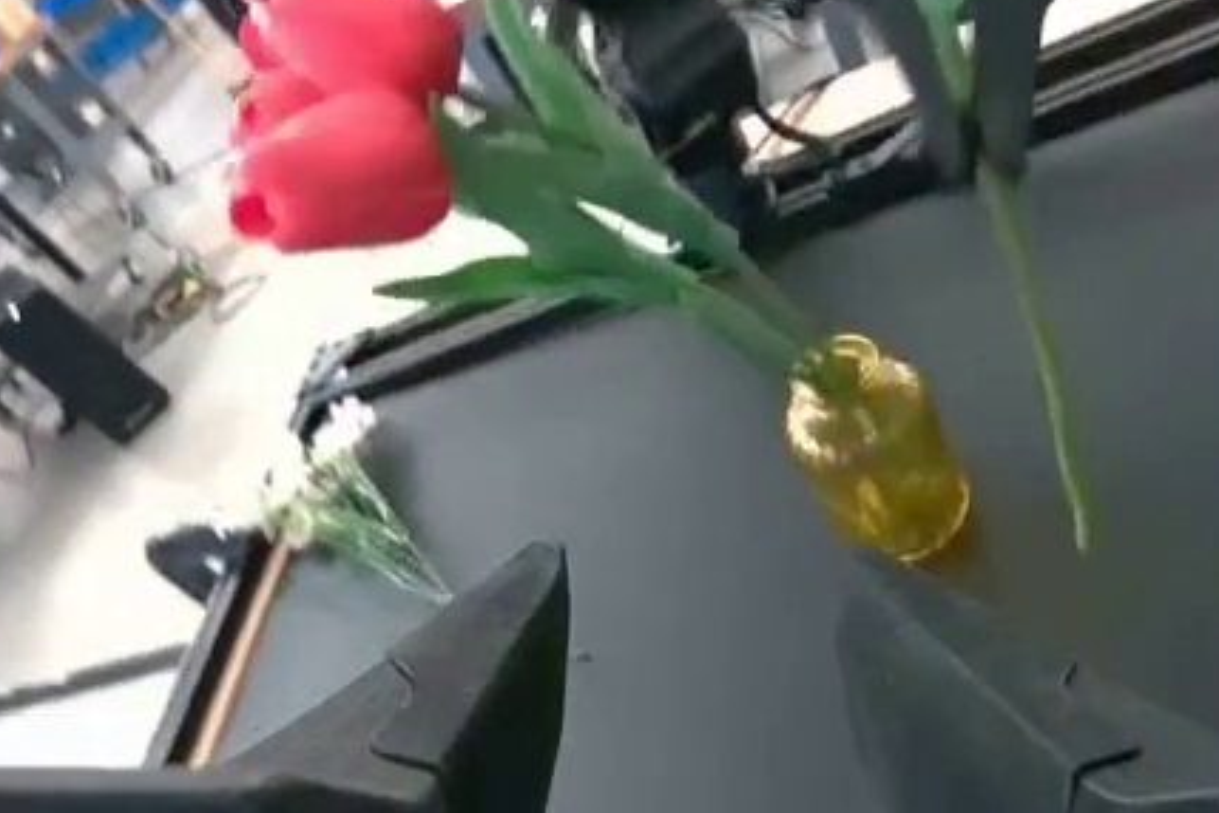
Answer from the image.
If you kept only the pixel columns with index above width / 2, would the vase still be visible?

yes

If the vase were knocked straight sideways toward the farther of the photo's left and right edges, which edge would it head for, left or right?

left

